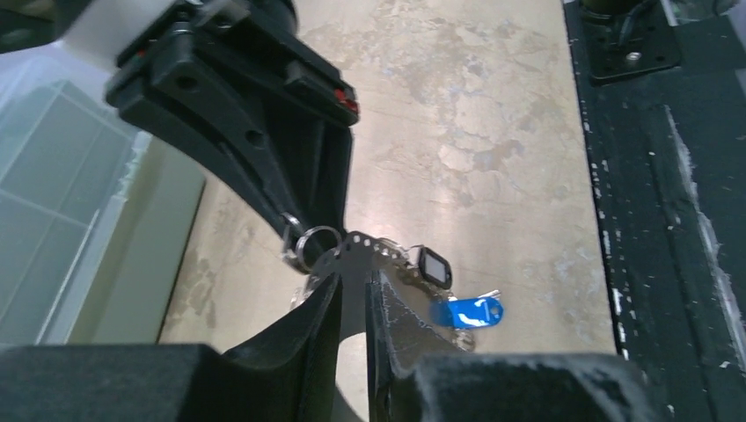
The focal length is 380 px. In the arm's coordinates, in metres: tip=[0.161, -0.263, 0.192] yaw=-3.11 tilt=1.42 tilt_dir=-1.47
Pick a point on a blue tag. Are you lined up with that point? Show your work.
Blue tag: at (475, 312)
Where the gripper would land, going straight down: (460, 360)
Error right in the image ≈ 0.019 m
Error up in the image ≈ 0.029 m
Image right, in the arm's axes = (cos(yaw), sin(yaw)) = (cos(-3.11), sin(-3.11)) = (-1.000, -0.032)
Image up, in the arm's axes = (-sin(yaw), cos(yaw)) = (0.032, -1.000)
Move = error right × image right + error up × image up = 0.019 × (-1.000, -0.032) + 0.029 × (0.032, -1.000) = (-0.018, -0.030) m
Goal = tip + move = (0.161, -0.263) + (-0.018, -0.030) = (0.143, -0.293) m
Length of the move = √((-0.018)² + (-0.030)²) = 0.035 m
Lined up (within 0.02 m)? 0.035 ≥ 0.02, so no
